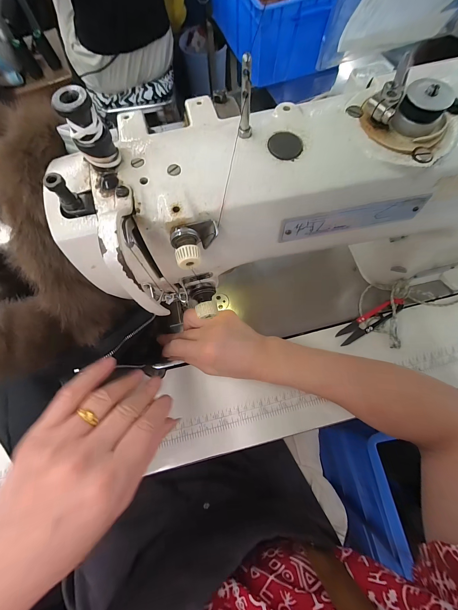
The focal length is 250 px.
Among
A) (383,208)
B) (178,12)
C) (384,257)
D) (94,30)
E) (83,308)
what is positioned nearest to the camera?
(383,208)

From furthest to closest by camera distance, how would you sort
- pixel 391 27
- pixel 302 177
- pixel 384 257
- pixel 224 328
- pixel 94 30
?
pixel 94 30 → pixel 391 27 → pixel 384 257 → pixel 224 328 → pixel 302 177

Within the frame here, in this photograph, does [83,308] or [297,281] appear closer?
[83,308]

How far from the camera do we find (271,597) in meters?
0.220

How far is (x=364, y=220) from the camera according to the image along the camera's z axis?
17.7cm

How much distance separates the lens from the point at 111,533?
367 millimetres

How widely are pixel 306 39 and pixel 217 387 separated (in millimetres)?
1084

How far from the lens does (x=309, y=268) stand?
16.65 inches

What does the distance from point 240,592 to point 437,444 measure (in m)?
0.233

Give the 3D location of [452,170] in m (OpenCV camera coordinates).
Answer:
(0.141, -0.085, 0.156)

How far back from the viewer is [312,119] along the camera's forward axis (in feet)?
0.523

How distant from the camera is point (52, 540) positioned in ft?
0.444

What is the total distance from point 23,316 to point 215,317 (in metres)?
0.174

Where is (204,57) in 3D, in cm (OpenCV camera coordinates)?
(-12.8, -130.2, 129.9)

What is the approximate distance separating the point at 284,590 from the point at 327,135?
0.366 metres

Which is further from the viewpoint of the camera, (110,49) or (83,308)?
(110,49)

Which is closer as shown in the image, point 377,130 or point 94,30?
point 377,130

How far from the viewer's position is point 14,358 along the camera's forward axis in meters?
0.189

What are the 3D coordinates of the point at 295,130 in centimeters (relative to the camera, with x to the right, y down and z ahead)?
(4.2, -11.0, 15.6)

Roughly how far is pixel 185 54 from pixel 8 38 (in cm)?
77.2

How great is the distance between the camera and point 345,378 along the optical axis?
0.264 m

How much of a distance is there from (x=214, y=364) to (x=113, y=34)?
3.523 ft

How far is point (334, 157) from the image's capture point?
0.151 meters
